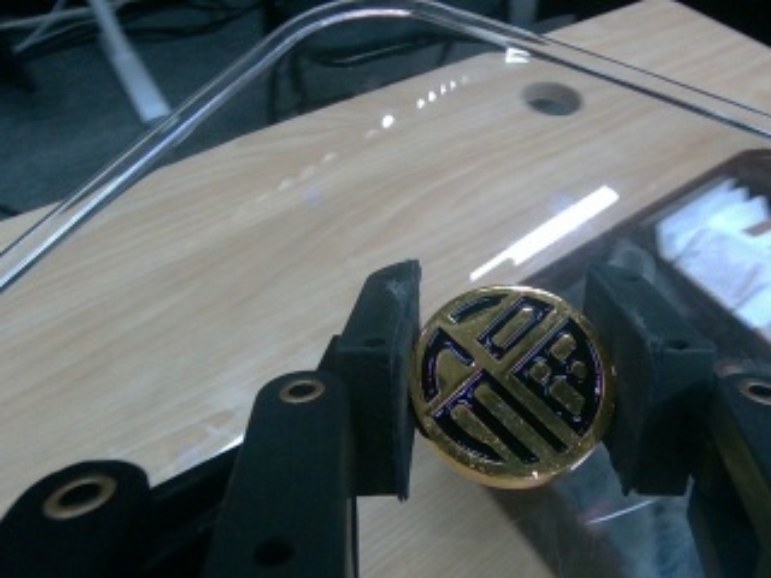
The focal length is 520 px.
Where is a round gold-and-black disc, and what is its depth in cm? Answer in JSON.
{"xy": [511, 388], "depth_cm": 9.0}
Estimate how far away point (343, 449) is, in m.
0.061
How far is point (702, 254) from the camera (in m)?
0.278
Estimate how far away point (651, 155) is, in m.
0.386
